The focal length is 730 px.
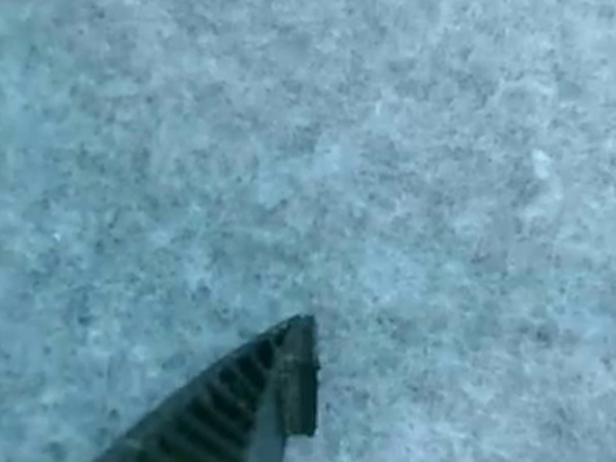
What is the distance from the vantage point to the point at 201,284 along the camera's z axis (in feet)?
0.418

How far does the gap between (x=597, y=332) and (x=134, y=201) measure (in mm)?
84

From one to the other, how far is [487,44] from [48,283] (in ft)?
0.284

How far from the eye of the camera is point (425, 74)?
0.428 ft

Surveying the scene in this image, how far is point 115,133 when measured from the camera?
0.421ft

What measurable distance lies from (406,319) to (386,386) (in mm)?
12

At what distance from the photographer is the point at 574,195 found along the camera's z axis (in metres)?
0.130

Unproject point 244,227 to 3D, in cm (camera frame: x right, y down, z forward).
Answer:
(-1.1, -0.1, 12.8)

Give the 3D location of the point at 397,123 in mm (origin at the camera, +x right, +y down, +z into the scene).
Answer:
(16, -19, 130)

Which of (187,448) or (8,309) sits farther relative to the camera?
(8,309)

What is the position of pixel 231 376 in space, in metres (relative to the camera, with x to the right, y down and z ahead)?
(-0.011, 0.021, 0.108)

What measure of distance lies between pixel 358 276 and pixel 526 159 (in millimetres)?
37

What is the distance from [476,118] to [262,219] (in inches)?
1.67

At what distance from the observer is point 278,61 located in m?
0.130

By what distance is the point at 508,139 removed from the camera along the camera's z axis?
130 mm

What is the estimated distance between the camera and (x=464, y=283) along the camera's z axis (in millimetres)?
129

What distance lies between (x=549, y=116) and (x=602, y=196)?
0.018 m

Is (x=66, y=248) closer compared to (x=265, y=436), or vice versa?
(x=265, y=436)

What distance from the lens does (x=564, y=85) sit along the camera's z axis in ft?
0.431

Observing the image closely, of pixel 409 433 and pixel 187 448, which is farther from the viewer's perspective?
pixel 409 433

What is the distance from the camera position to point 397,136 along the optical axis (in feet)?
0.425
